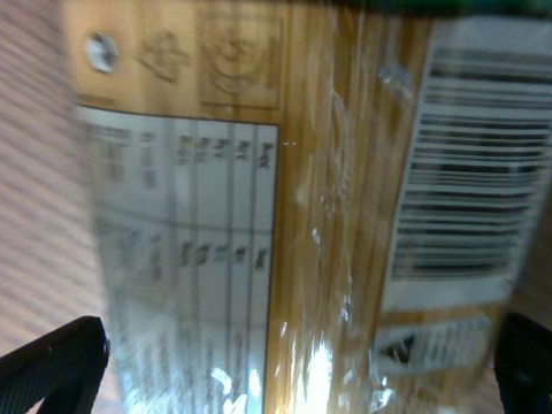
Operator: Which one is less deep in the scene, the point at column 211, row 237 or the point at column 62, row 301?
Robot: The closer one is the point at column 211, row 237.
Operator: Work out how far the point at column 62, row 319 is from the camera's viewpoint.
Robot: The point at column 62, row 319 sits about 11.5 cm away.
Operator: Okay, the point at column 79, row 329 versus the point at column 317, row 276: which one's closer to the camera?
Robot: The point at column 317, row 276 is closer.
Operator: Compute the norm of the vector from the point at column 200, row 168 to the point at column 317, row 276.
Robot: Just about 2.5 cm.
